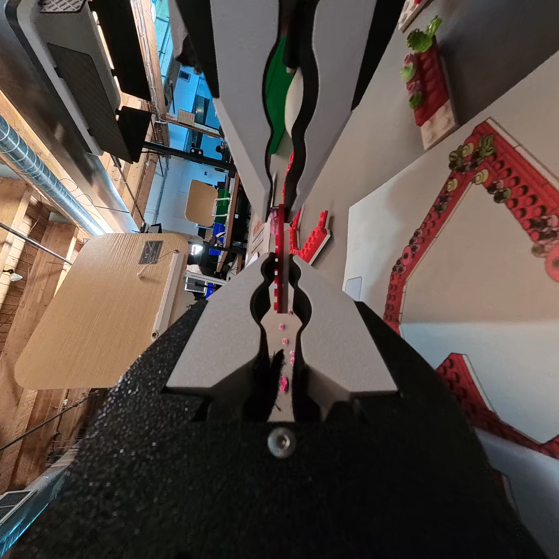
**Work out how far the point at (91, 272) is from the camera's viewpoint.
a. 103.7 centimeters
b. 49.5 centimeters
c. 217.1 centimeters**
b.

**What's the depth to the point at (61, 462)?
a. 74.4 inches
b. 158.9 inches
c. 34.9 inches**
b.

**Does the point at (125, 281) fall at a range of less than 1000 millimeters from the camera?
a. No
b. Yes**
b.

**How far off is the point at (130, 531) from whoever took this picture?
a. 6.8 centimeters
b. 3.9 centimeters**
b.

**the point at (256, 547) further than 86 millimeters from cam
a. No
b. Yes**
a.

